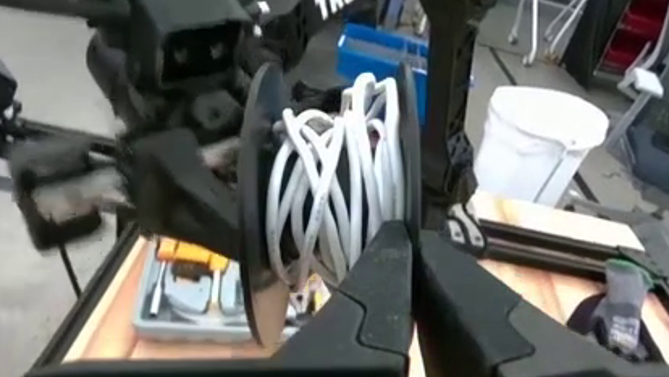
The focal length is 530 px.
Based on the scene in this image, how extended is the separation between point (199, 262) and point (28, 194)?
0.369 metres

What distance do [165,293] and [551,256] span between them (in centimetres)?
52.7

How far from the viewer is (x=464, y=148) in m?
0.668

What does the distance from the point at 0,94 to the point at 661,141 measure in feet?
7.290

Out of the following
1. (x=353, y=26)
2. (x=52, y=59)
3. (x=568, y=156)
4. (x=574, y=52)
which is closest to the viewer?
(x=568, y=156)

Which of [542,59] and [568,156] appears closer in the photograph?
[568,156]

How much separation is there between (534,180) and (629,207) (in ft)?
3.346

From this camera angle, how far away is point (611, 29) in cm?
392.1

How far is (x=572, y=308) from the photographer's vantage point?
2.254 ft

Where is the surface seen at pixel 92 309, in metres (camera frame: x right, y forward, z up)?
(-0.236, 0.530, -0.118)

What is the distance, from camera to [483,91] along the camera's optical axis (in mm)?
3504

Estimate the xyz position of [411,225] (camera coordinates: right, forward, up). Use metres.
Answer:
(0.016, 0.107, -0.007)

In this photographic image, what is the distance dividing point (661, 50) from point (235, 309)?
3.416m

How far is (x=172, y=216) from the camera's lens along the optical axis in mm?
255

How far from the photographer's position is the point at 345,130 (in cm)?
12.2

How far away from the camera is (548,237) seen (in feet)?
2.576

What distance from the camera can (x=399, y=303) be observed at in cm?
7.2

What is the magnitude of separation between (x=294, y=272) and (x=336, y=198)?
0.81 inches

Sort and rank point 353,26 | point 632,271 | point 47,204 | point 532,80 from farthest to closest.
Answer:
point 532,80, point 353,26, point 632,271, point 47,204

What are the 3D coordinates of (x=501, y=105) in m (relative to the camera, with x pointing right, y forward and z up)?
(0.580, 1.768, 0.286)

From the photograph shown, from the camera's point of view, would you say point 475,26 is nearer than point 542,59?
Yes

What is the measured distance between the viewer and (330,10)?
39.5cm

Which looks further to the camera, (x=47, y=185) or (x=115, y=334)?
(x=115, y=334)
